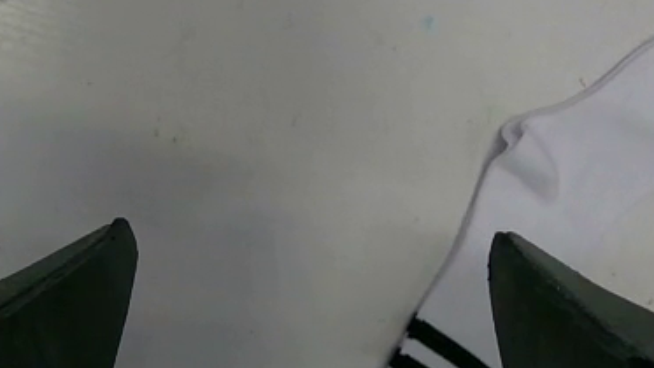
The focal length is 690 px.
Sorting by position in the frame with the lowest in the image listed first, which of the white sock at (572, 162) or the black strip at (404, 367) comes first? the black strip
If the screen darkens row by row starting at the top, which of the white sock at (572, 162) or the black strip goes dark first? the white sock
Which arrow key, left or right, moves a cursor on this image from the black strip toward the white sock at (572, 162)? right
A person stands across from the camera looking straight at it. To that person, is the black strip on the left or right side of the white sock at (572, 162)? right
